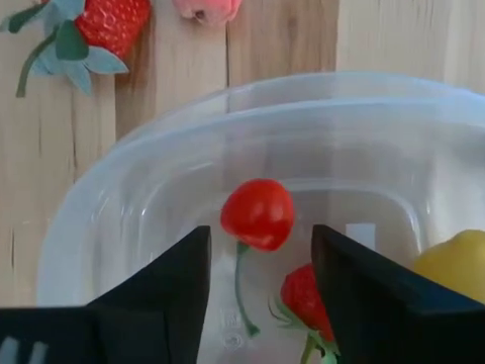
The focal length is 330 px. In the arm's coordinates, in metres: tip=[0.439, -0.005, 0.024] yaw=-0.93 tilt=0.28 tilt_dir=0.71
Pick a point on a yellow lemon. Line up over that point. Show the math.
Yellow lemon: pixel (471, 268)
Going straight down, the gripper lands at: (261, 230)
Offset right in the picture ~ 0.059 m
Offset up in the picture ~ -0.004 m
Picture right, in the arm's axes = (cos(yaw), sin(yaw)) = (cos(-0.93), sin(-0.93)) = (0.598, -0.802)
Picture up, in the arm's axes = (-sin(yaw), cos(yaw)) = (0.802, 0.598)
Move = offset right * picture right + offset up * picture up = 0.059 * (0.598, -0.802) + (-0.004) * (0.802, 0.598) = (0.032, -0.050) m
Target = tip + move = (0.439, -0.005) + (0.032, -0.050) = (0.471, -0.055) m
Distance to move = sqrt(0.032**2 + (-0.050)**2) = 0.059 m
Lined up before moving (within 0.02 m)? 0.059 >= 0.02, so no
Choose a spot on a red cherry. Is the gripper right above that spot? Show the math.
Red cherry: pixel (257, 214)
Going straight down, the gripper lands at: (261, 230)
Offset right in the picture ~ -0.001 m
Offset up in the picture ~ 0.007 m
Picture right, in the arm's axes = (cos(yaw), sin(yaw)) = (cos(-0.93), sin(-0.93)) = (0.598, -0.802)
Picture up, in the arm's axes = (-sin(yaw), cos(yaw)) = (0.802, 0.598)
Move = offset right * picture right + offset up * picture up = -0.001 * (0.598, -0.802) + 0.007 * (0.802, 0.598) = (0.005, 0.005) m
Target = tip + move = (0.439, -0.005) + (0.005, 0.005) = (0.444, 0.000) m
Distance to move = sqrt(0.005**2 + 0.005**2) = 0.007 m
Lined up (within 0.02 m)? 0.007 < 0.02, so yes
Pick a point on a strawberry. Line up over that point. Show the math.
Strawberry: pixel (303, 297)
Going straight down, the gripper lands at: (261, 230)
Offset right in the picture ~ 0.018 m
Offset up in the picture ~ -0.028 m
Picture right, in the arm's axes = (cos(yaw), sin(yaw)) = (cos(-0.93), sin(-0.93)) = (0.598, -0.802)
Picture up, in the arm's axes = (-sin(yaw), cos(yaw)) = (0.802, 0.598)
Move = offset right * picture right + offset up * picture up = 0.018 * (0.598, -0.802) + (-0.028) * (0.802, 0.598) = (-0.012, -0.031) m
Target = tip + move = (0.439, -0.005) + (-0.012, -0.031) = (0.427, -0.036) m
Distance to move = sqrt((-0.012)**2 + (-0.031)**2) = 0.033 m
Lined up before moving (within 0.02 m)? 0.033 >= 0.02, so no
